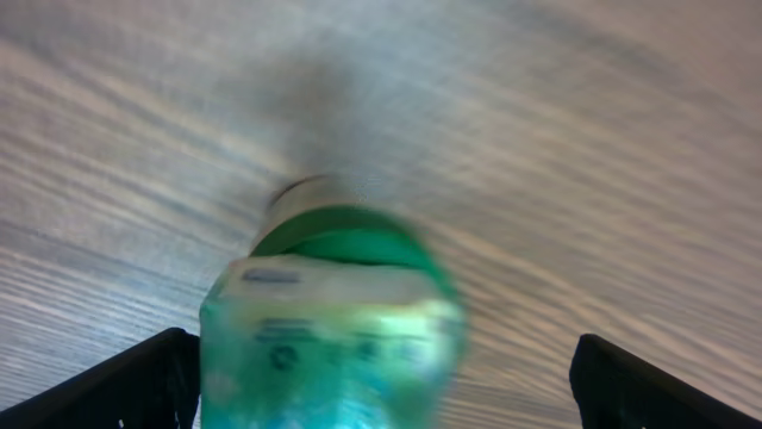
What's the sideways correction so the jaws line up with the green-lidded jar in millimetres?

left by 8

